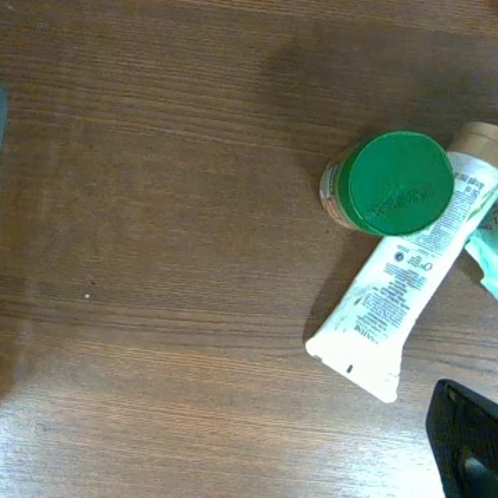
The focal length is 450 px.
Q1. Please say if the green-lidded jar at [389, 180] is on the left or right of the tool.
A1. right

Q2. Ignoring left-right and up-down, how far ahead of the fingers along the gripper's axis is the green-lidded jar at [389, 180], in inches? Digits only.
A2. 7.8

